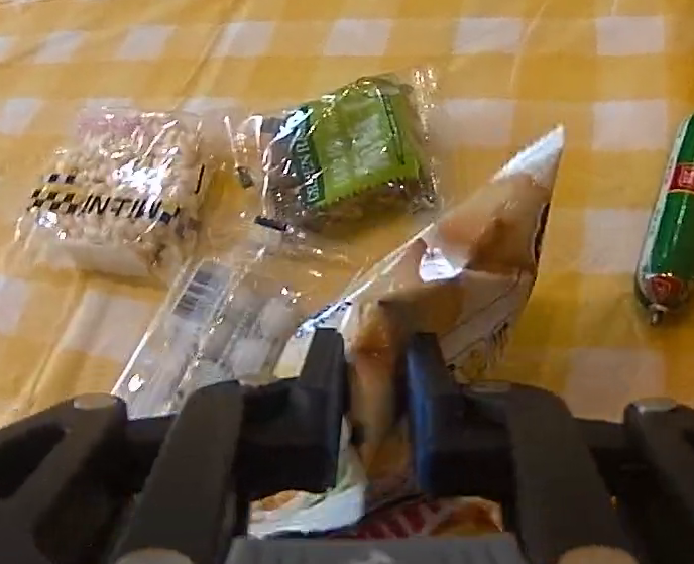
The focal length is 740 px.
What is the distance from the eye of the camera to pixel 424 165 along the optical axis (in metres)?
0.277

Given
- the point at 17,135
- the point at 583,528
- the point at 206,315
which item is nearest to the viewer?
the point at 583,528

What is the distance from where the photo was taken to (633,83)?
0.963ft

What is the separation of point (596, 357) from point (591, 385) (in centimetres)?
1.0

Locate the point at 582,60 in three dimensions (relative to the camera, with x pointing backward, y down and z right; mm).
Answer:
(-308, -95, 102)

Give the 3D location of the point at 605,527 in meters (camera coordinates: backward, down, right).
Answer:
(-0.065, 0.023, 0.023)

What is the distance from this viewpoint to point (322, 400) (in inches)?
3.95

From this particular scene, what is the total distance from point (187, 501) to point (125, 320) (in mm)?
231

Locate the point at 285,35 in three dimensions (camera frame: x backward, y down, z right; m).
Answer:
(-0.363, -0.122, -0.031)

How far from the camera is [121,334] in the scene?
0.287 m

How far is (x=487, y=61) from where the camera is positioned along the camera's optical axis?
0.320m

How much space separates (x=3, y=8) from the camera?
0.456 m

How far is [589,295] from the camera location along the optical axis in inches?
9.80

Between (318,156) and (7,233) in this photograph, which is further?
(7,233)

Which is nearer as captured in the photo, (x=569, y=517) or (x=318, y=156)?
(x=569, y=517)

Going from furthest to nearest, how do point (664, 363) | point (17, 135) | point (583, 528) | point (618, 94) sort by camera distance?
point (17, 135), point (618, 94), point (664, 363), point (583, 528)

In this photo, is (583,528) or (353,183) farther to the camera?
(353,183)

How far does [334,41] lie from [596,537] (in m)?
0.321

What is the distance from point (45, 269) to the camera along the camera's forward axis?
31.4cm

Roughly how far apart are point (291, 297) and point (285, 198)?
1.56 inches

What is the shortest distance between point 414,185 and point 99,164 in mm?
136

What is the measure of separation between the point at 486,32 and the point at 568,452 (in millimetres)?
287

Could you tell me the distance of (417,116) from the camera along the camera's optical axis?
0.946 feet
